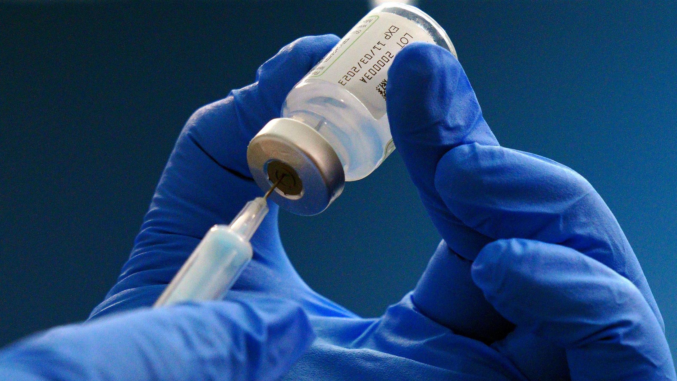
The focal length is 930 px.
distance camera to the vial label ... 19.5 cm
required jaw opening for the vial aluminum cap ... 2.0 cm
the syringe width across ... 0.9 cm
